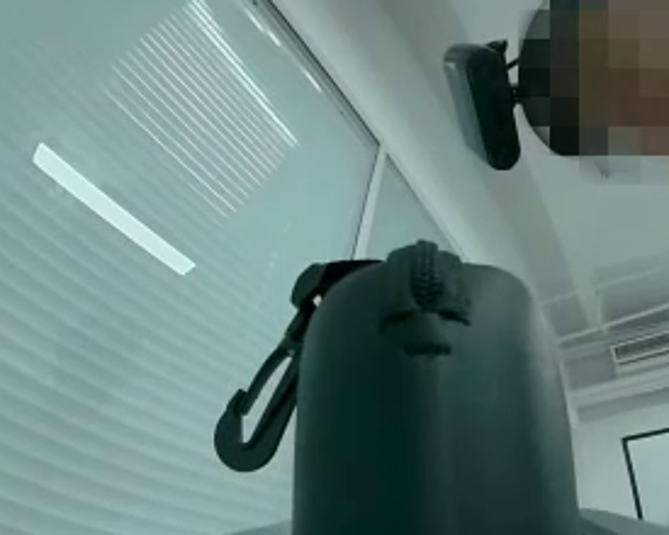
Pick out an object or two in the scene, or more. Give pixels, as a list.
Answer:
- case (414, 526)
- black clip (261, 400)

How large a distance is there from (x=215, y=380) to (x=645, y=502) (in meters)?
1.45

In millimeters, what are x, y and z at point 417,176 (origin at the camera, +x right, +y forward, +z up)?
(291, 1343, 343)

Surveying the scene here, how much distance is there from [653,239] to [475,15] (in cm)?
209.7

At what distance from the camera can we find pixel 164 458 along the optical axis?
1.257 feet

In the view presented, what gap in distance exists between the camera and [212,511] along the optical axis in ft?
1.27

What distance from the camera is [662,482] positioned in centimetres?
81.2

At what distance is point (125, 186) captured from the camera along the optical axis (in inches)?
19.18

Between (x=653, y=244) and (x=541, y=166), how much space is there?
1250mm

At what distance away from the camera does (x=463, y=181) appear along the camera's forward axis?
1899 millimetres

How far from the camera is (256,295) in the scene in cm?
59.3

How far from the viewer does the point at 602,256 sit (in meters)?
2.39

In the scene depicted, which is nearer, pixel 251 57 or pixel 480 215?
pixel 251 57

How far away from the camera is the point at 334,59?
1.13 meters

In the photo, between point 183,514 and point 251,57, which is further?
point 251,57

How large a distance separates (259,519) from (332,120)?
910 mm

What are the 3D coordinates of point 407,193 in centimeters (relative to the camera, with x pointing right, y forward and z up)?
(23.2, 121.5, 25.0)

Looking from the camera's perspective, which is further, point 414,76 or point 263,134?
point 414,76
